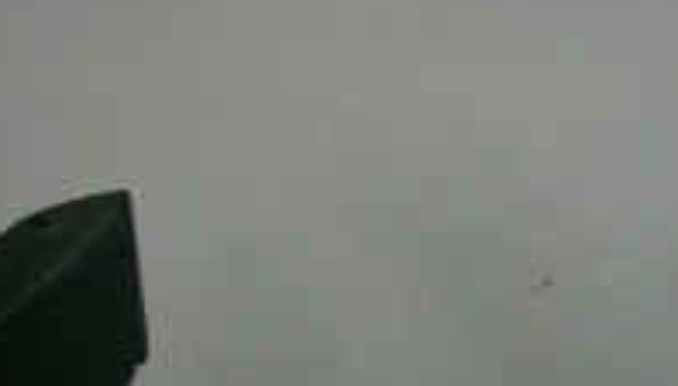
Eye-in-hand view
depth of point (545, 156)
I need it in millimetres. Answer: 186
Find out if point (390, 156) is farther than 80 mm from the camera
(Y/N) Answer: Y
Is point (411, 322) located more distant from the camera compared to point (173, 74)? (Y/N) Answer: N
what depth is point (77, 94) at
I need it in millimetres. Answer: 212
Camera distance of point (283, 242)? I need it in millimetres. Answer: 178
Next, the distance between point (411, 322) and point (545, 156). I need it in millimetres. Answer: 57
